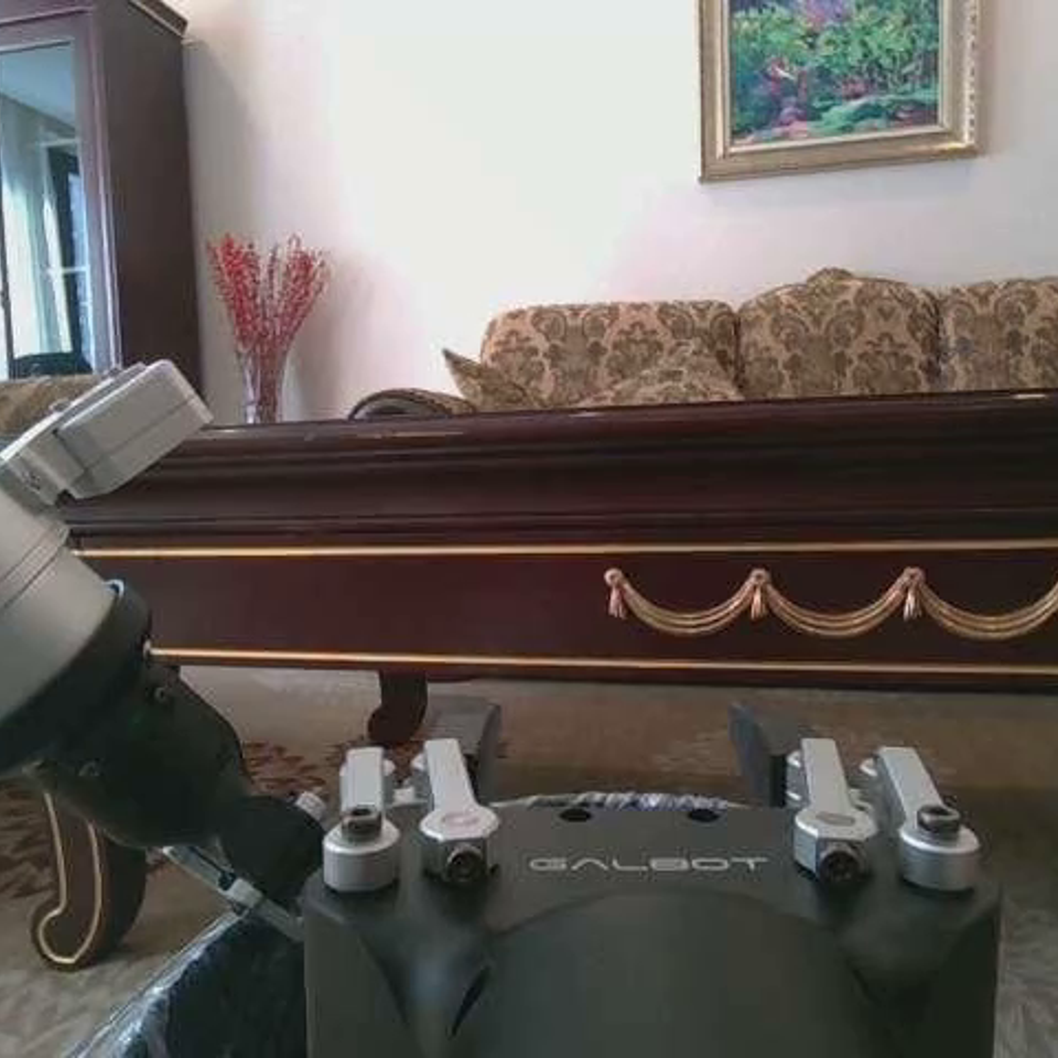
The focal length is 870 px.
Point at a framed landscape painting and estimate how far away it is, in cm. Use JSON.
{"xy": [814, 82], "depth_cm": 253.6}
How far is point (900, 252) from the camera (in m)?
2.534
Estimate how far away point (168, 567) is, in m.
0.762
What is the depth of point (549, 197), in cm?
275.1
